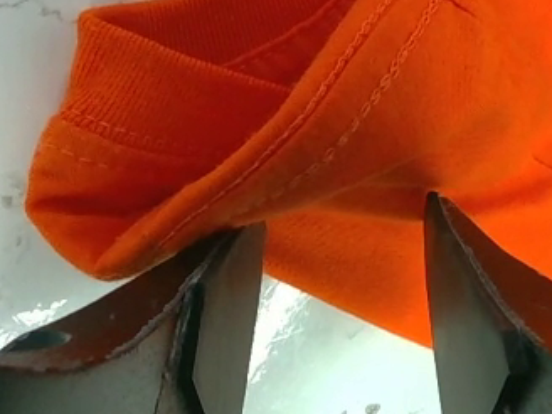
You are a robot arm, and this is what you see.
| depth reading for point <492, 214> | 0.17 m |
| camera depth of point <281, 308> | 0.17 m |
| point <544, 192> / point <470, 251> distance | 0.08 m |
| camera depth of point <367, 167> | 0.13 m |
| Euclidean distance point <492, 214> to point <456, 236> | 0.07 m |
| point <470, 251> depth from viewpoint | 0.11 m |
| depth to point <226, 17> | 0.13 m |
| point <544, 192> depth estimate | 0.18 m |
